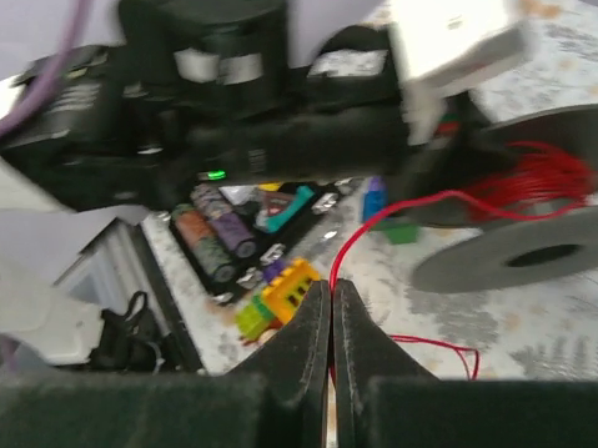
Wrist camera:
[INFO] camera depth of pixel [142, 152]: 9.7 inches
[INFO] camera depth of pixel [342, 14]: 34.7 inches
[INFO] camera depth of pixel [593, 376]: 16.6 inches
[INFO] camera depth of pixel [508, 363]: 18.3 inches
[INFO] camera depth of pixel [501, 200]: 12.2 inches
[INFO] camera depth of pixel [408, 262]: 22.6 inches
